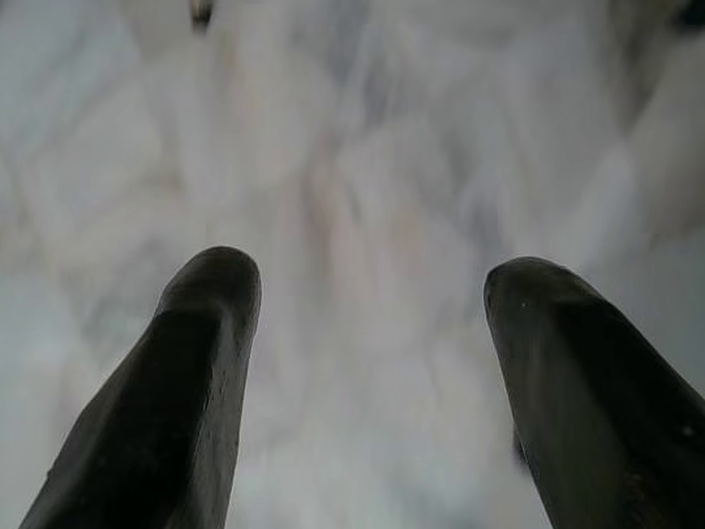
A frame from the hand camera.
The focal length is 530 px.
> Distance of point (x=215, y=146) from the lens? Answer in m. Reply in plain English.
The z-distance from the camera to point (x=215, y=146) is 0.777 m.
> What's the camera depth reading for point (x=399, y=394)? Answer in m. Reply in plain English.
The distance between the camera and point (x=399, y=394) comes out to 0.675 m.
> What's the z-distance of point (x=356, y=177) from the camera? Answer in m. Reply in plain English.
In camera coordinates, point (x=356, y=177) has a depth of 0.713 m.
